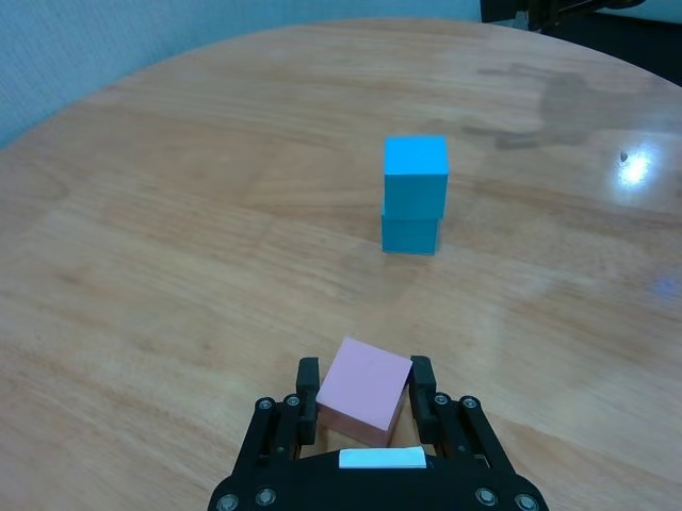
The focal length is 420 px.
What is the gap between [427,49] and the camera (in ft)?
1.29

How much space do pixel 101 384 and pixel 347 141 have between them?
0.23 meters

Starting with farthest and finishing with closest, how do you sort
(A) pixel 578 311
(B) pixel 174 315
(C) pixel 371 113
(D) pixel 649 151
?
(C) pixel 371 113
(D) pixel 649 151
(B) pixel 174 315
(A) pixel 578 311

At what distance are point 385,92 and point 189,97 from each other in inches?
7.11

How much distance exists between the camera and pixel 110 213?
0.29 metres

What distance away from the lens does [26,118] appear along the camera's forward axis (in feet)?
1.25

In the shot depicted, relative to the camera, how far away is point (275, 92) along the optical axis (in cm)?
37.4

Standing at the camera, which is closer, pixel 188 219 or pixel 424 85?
pixel 188 219

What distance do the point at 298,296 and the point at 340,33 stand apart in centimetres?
32.9

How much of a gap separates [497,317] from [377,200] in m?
0.11

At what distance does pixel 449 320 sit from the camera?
0.21 m

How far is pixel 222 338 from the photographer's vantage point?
220mm

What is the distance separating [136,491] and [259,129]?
26.3cm

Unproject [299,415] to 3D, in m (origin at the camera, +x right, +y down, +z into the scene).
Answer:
(-0.012, 0.054, 0.143)

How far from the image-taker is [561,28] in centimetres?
106.1

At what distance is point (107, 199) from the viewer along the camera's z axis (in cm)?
30.3

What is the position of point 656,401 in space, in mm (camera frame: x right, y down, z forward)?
(137, 61, 176)

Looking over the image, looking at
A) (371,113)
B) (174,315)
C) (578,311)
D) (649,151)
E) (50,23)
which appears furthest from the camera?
(50,23)

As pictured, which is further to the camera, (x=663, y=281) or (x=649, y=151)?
(x=649, y=151)

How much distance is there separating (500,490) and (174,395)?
15.8 centimetres

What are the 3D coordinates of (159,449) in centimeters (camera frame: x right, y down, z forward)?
(-7.9, 8.5, 18.6)

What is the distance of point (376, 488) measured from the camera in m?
0.10

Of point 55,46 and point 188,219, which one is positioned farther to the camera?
point 55,46
